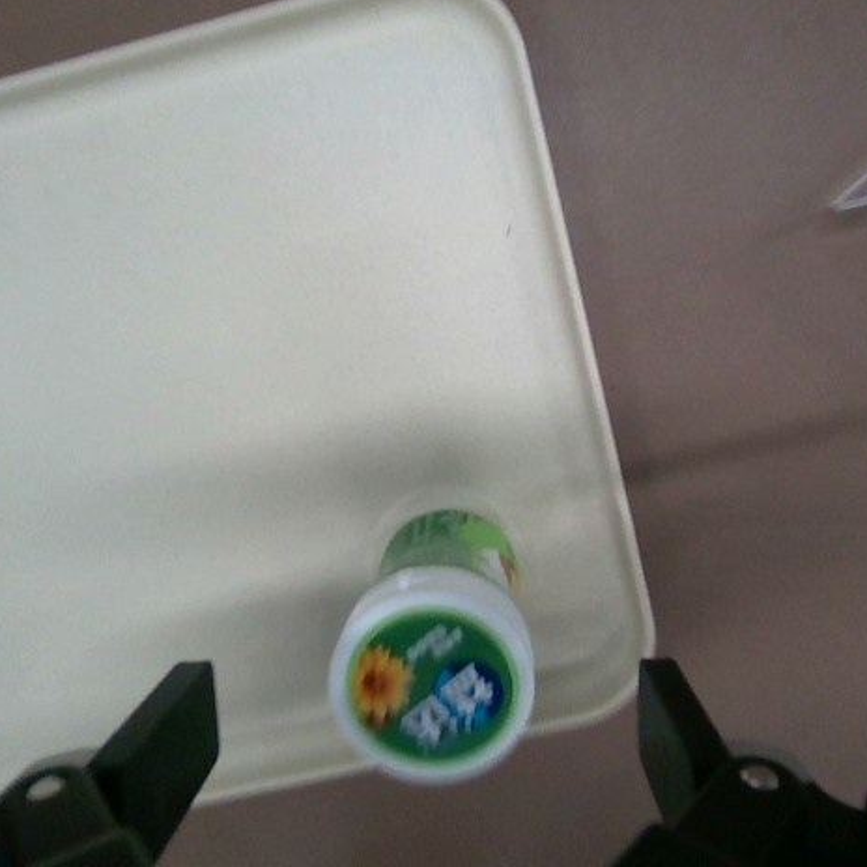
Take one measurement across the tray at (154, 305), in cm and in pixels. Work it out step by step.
Actual size ≈ 28.5 cm
Edge pixels: (124, 48), (280, 788)
Apparent size = √((280 − 124)² + (788 − 48)²) = 756 px
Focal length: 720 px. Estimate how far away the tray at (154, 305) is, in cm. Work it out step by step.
Depth = focal length × actual size ÷ apparent size = 720 × 28.5 ÷ 756 = 27.1 cm
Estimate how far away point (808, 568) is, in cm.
27.7
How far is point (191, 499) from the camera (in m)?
0.27
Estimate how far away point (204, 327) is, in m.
0.26
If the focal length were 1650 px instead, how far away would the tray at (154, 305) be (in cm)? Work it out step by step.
Depth = focal length × actual size ÷ apparent size = 1650 × 28.5 ÷ 756 = 62.2 cm
